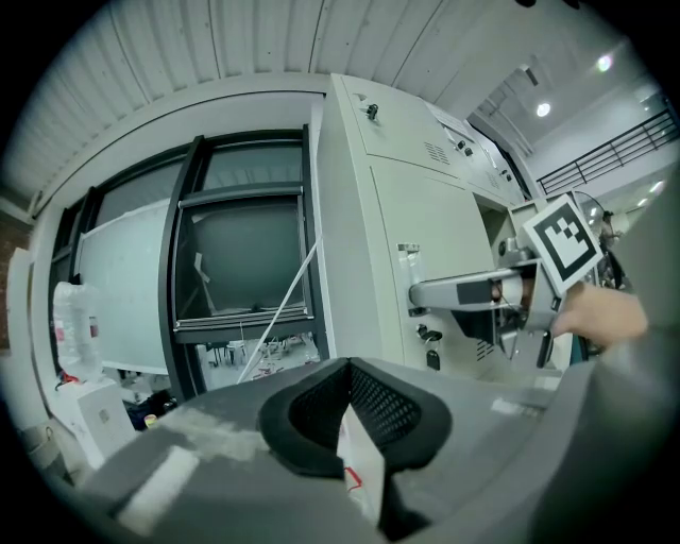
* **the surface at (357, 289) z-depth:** 10.7 inches
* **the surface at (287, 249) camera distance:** 38.6 inches
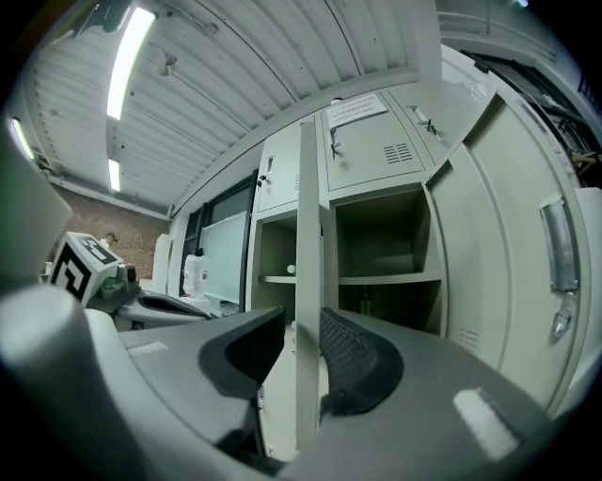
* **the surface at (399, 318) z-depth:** 20.3 inches
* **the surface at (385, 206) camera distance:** 16.4 inches
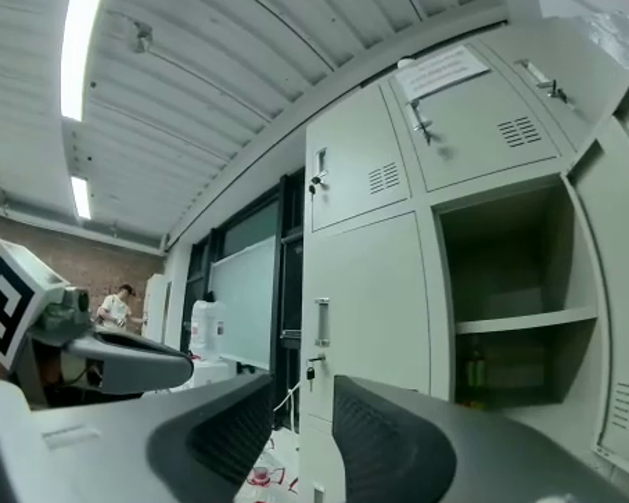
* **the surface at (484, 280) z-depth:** 21.6 inches
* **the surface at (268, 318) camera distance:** 69.7 inches
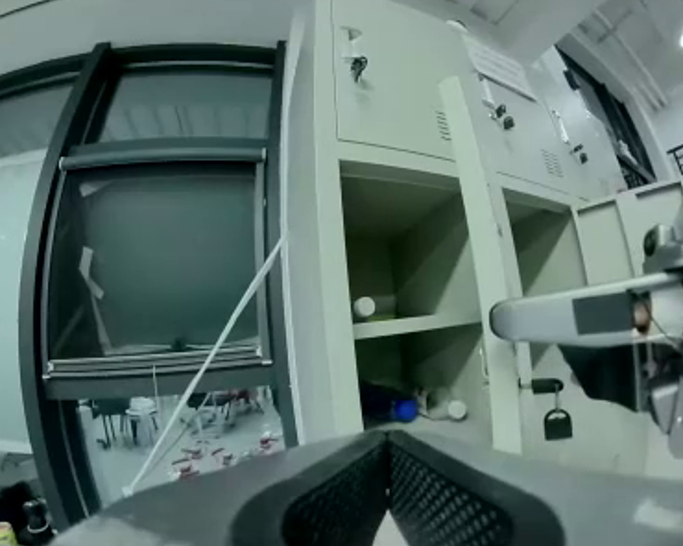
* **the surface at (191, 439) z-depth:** 51.6 inches
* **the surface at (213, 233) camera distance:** 41.6 inches
